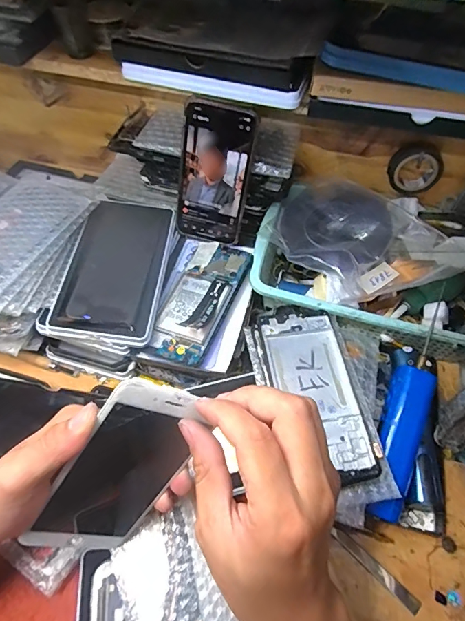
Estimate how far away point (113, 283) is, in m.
0.438
